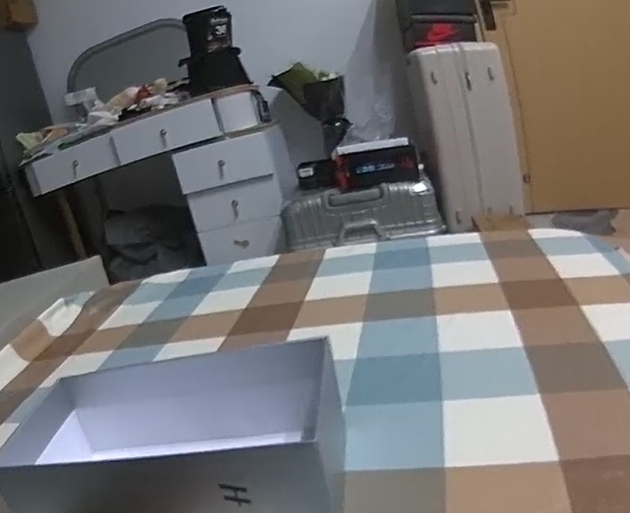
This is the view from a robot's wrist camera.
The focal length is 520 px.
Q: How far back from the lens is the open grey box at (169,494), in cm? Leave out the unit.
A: 20.8
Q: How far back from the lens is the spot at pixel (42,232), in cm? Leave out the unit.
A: 194.7
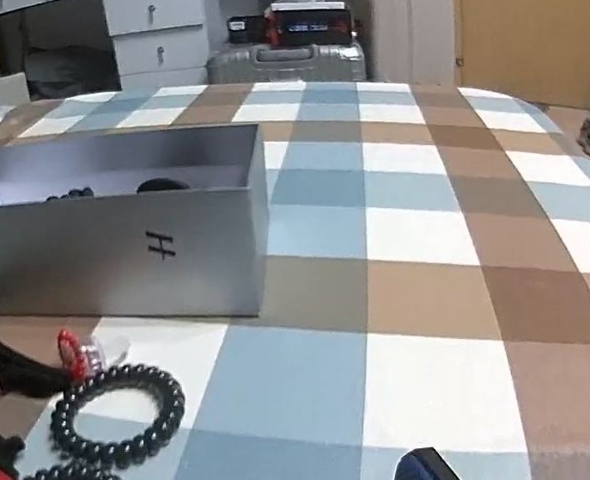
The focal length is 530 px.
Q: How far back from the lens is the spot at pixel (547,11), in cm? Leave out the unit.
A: 199.7
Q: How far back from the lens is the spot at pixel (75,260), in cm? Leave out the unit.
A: 22.9
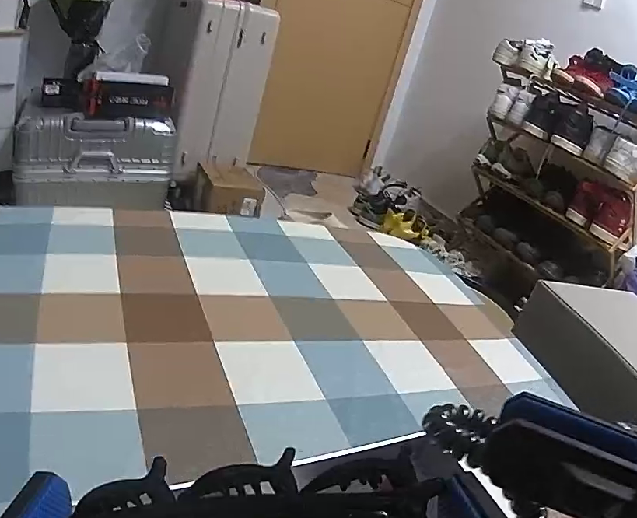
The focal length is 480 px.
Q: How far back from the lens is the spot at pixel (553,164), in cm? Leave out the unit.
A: 159.0
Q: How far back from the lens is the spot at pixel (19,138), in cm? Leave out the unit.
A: 111.9
